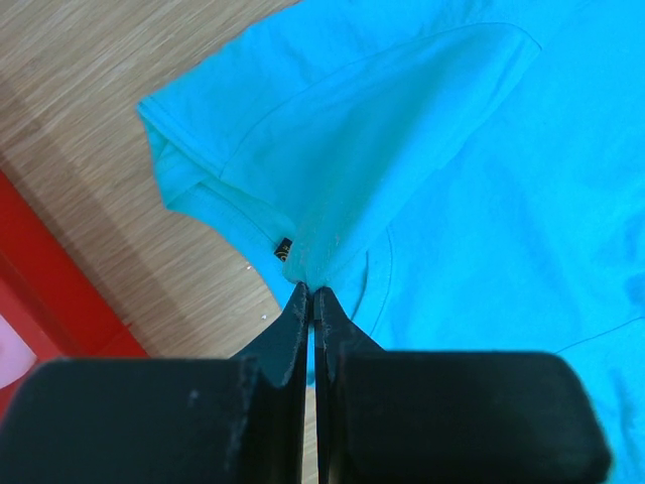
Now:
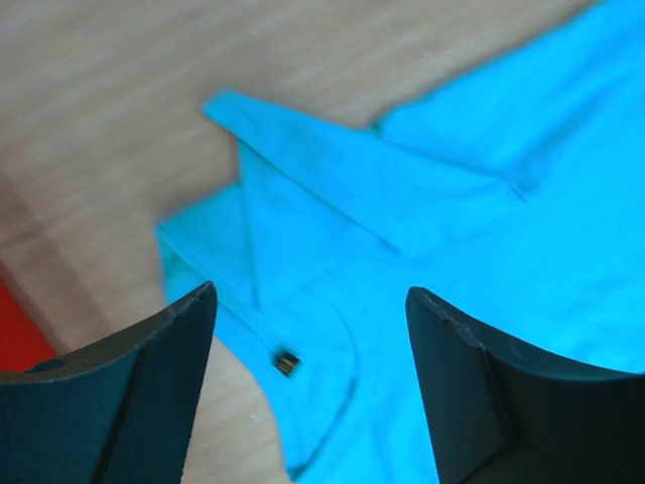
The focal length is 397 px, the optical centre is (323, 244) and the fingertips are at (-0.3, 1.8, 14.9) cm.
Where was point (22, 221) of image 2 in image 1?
[21, 118]
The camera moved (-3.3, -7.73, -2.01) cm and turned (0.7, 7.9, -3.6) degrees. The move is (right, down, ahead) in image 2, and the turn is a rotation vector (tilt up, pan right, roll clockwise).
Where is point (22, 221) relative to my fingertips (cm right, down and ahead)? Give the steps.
Same point in image 1: (21, 118)
Lens distortion: small
Without the rotation = (21, 118) rotated by (-0.7, -7.9, 3.6) degrees = (-64, 85)
Shift in y = 85 − 221 = -136 px
Pixels from centre = 85 − 244 = -159 px
Depth = (focal length × move down − pixels from centre × move ahead) ÷ shift = (397 × (-7.73) − (-159) × (-2.01)) ÷ (-136) = (-3068.81 − 319.59) ÷ (-136) = -3388.4 ÷ (-136) = 24.9 cm
Right of the camera ≈ -19.2 cm
Down from the camera ≈ -1.5 cm
Offset = (right, down, depth) − fingertips = (-19.2, -1.5, 24.9) − (-0.3, 1.8, 14.9) = (-18.9, -3.3, 10.0) cm
Between the fingers? no
